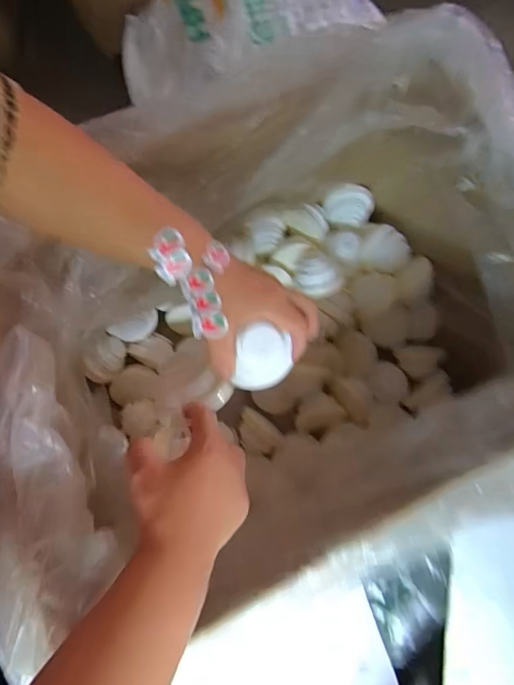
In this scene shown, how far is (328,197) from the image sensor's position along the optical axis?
0.658 m

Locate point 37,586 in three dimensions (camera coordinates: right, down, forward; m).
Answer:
(-0.175, 0.196, 0.300)

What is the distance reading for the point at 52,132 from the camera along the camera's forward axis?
0.278 meters

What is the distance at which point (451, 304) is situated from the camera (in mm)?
604

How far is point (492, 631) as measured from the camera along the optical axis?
1.186ft

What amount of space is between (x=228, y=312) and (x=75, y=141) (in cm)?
17.4

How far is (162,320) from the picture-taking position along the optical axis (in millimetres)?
686

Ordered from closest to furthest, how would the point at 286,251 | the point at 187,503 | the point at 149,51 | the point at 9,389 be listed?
the point at 187,503
the point at 9,389
the point at 286,251
the point at 149,51

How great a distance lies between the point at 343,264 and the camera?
64.2 centimetres

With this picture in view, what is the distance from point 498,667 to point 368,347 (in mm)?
427

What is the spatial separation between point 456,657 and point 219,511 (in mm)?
296

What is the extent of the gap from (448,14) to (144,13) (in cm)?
123.3

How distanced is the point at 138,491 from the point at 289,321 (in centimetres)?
18.7

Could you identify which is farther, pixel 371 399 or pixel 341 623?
pixel 371 399

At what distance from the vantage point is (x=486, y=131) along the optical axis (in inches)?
15.65

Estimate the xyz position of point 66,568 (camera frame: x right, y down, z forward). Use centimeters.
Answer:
(-16.1, 19.1, 31.7)

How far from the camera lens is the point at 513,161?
39.9cm

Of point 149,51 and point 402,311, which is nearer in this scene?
point 402,311

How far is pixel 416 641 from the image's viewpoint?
38.8cm

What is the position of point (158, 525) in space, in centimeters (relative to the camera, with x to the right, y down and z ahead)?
(-6.7, 12.5, 25.6)

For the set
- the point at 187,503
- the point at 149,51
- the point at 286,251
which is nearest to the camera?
the point at 187,503

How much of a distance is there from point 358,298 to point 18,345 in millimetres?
503

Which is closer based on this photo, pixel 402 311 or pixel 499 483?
pixel 499 483
